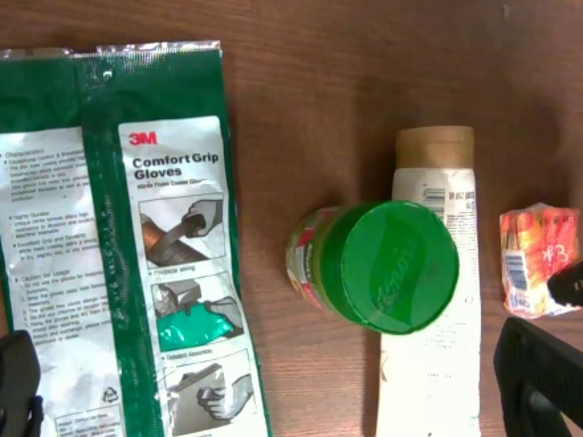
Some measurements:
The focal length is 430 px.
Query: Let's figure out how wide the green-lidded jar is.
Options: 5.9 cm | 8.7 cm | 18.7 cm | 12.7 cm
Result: 5.9 cm
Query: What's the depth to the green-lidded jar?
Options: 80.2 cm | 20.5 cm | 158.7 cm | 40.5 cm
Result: 20.5 cm
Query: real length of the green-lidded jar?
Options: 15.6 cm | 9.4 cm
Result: 9.4 cm
